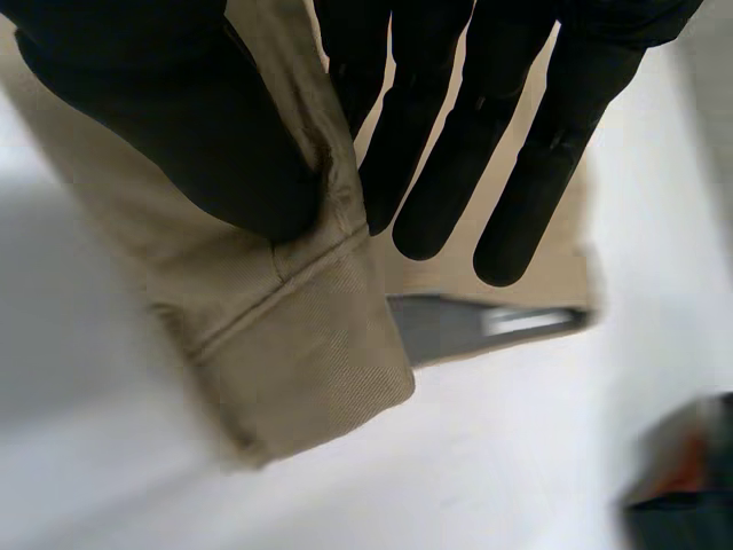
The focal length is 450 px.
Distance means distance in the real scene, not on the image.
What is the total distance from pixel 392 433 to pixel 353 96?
168mm

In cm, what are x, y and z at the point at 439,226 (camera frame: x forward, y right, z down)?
(13.1, 2.2, -1.3)

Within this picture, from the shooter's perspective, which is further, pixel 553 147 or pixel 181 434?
pixel 181 434

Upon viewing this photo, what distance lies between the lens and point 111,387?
0.164m

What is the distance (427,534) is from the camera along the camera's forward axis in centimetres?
23.1

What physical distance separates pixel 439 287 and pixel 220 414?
132 millimetres

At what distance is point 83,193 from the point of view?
167 millimetres

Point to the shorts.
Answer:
(298,343)

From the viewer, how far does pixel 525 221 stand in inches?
4.78

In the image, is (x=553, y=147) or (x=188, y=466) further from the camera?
(x=188, y=466)

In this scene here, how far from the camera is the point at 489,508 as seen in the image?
10.17 inches

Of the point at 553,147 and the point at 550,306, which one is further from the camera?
the point at 550,306

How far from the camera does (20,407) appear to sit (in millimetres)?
149

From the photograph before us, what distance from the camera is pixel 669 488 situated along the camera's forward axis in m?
0.376

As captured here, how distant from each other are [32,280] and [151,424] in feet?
0.220

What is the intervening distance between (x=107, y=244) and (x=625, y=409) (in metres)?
0.384

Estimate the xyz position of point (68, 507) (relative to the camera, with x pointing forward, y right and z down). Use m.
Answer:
(0.151, -0.100, 0.080)

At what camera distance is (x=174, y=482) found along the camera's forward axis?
170 mm
